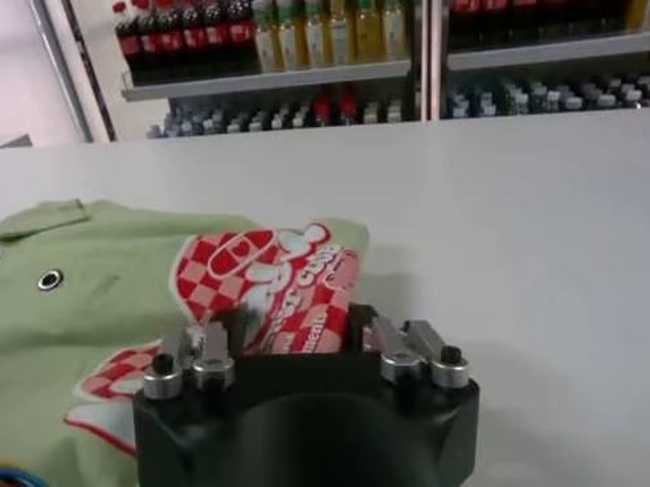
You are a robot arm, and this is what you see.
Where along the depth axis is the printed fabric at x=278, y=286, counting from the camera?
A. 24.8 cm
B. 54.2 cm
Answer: A. 24.8 cm
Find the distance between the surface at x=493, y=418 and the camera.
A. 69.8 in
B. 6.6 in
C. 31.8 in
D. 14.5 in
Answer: B. 6.6 in
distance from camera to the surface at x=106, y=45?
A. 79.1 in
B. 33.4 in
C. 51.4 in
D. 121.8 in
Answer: A. 79.1 in
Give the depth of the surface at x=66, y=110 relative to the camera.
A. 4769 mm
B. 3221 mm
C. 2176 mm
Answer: C. 2176 mm
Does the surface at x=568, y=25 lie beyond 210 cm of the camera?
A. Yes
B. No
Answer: B. No
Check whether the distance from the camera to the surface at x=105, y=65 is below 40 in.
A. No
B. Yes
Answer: A. No
